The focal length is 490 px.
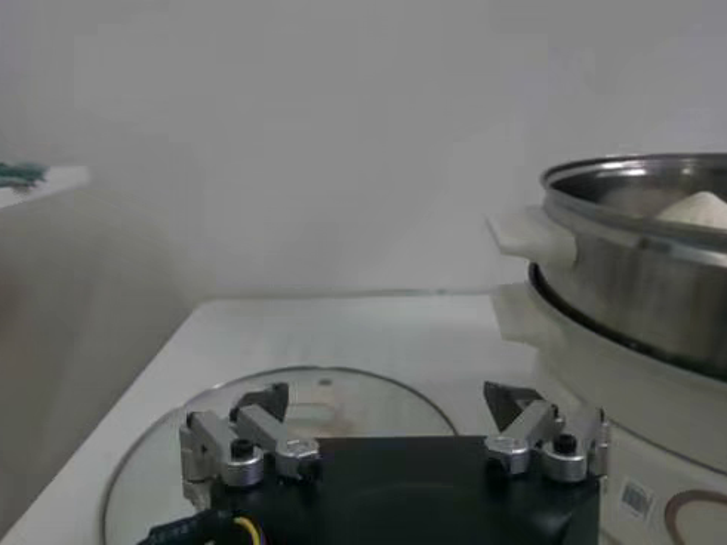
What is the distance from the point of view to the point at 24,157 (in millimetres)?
670

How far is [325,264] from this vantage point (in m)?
0.712

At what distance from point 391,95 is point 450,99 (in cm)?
7.6

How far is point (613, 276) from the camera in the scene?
0.267 metres

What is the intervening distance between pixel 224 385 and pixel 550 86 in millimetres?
530

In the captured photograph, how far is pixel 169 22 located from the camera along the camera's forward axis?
0.602 metres

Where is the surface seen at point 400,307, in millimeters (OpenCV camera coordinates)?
(51, 48, 675)

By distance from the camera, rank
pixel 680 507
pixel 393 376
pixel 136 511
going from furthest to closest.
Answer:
pixel 393 376 → pixel 136 511 → pixel 680 507

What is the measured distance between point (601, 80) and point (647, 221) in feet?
1.487

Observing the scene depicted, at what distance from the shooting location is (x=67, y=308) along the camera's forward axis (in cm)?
75.2

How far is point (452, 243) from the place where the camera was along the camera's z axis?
694mm

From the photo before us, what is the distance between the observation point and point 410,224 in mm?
686

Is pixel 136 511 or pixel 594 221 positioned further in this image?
pixel 136 511

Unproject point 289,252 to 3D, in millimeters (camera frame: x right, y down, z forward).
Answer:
(-108, -29, 707)

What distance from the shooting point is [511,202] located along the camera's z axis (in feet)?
2.198

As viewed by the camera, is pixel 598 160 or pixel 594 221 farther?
pixel 598 160

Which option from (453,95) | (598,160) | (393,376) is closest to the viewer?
(598,160)

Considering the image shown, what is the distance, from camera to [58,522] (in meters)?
0.351

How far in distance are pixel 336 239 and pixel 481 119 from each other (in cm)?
25.3

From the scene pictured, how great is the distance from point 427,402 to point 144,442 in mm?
259

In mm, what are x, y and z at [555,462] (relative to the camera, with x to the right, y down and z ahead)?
(61, 60, 152)

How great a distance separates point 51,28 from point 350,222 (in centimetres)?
45.1

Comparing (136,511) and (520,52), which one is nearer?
(136,511)
